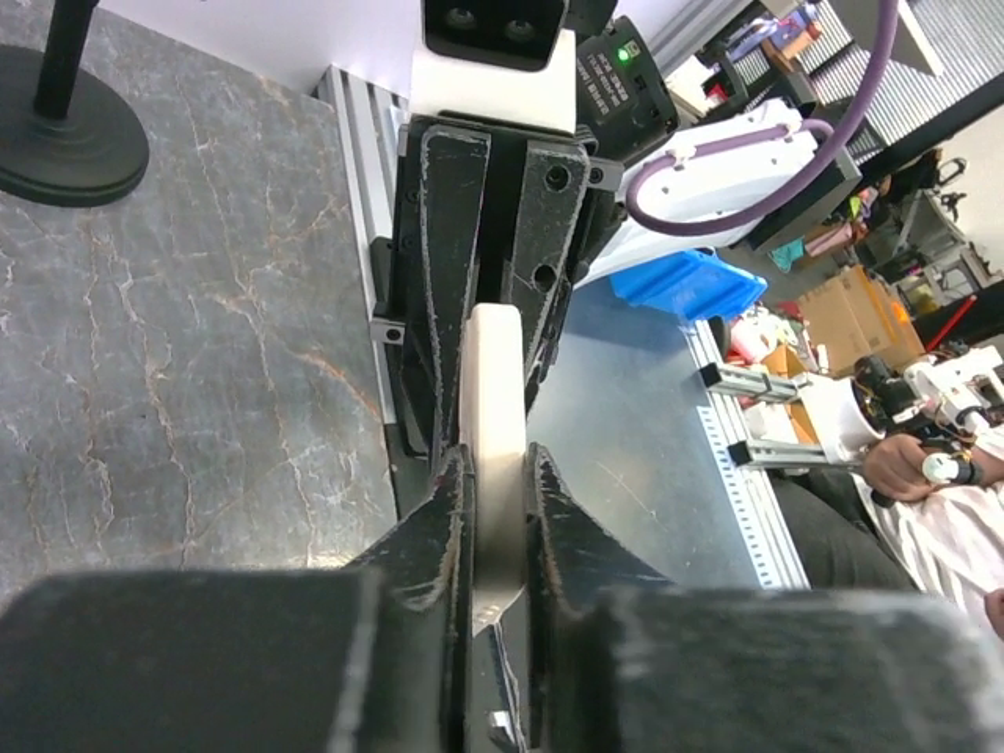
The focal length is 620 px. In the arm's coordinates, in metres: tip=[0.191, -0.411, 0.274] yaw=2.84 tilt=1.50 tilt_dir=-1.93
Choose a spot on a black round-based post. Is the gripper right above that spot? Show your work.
Black round-based post: at (74, 149)
Spot straight below the gripper: (504, 455)
Error right in the image ≈ -0.156 m
Error up in the image ≈ 0.263 m
Image right, in the arm's axes = (cos(yaw), sin(yaw)) = (cos(2.84), sin(2.84)) = (-0.955, 0.297)
Image up, in the arm's axes = (-sin(yaw), cos(yaw)) = (-0.297, -0.955)
Move = error right × image right + error up × image up = -0.156 × (-0.955, 0.297) + 0.263 × (-0.297, -0.955) = (0.071, -0.297) m
Target = tip + move = (0.191, -0.411) + (0.071, -0.297) = (0.262, -0.708) m
Length of the move = √(0.071² + (-0.297)²) = 0.305 m
Lined up (within 0.02 m)? 0.305 ≥ 0.02, so no
